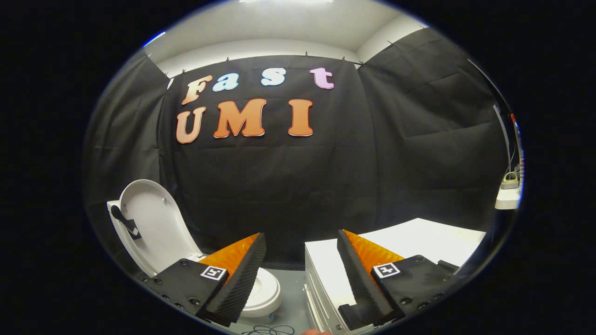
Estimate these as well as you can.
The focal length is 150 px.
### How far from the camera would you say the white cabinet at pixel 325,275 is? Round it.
0.27 m

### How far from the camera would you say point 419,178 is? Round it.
0.77 m

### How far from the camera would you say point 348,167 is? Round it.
1.16 m

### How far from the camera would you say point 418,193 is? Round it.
0.78 m

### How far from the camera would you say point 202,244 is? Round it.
1.11 m

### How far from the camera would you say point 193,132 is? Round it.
1.07 m

